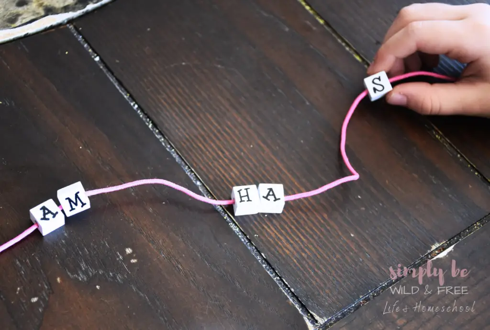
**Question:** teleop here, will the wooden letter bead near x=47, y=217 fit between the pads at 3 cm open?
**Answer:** yes

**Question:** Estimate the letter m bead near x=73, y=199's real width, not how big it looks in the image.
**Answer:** My estimate is 1.1 cm.

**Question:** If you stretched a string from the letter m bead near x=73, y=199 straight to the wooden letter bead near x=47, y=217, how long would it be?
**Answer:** Best guess: 1.3 cm.

